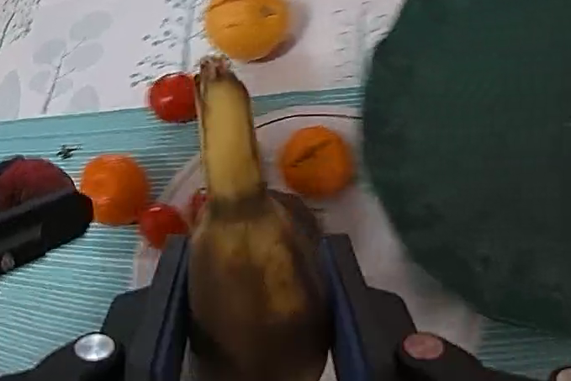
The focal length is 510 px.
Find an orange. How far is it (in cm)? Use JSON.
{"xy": [116, 187], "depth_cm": 29.4}
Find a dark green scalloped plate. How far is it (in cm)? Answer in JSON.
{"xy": [564, 148], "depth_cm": 24.2}
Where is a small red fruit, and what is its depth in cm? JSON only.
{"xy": [171, 95], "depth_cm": 32.9}
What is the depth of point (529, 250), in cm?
22.1
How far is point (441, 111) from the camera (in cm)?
27.7
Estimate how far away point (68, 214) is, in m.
0.157
